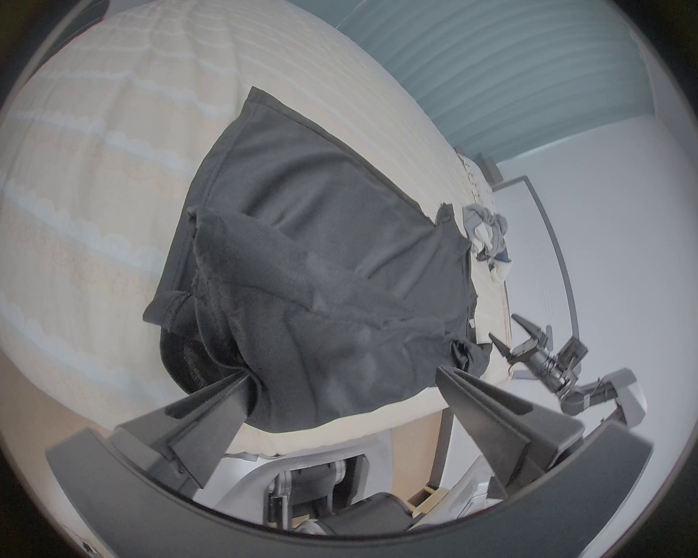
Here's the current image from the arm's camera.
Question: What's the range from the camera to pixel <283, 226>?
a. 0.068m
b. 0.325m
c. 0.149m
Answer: c

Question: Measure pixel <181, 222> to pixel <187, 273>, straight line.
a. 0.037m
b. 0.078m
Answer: a

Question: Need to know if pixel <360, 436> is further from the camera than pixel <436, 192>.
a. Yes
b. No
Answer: b

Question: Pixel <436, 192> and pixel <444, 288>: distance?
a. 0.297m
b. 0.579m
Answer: a

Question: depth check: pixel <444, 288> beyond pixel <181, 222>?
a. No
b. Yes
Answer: b

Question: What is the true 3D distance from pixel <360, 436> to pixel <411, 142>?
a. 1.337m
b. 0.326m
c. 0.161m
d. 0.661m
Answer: d

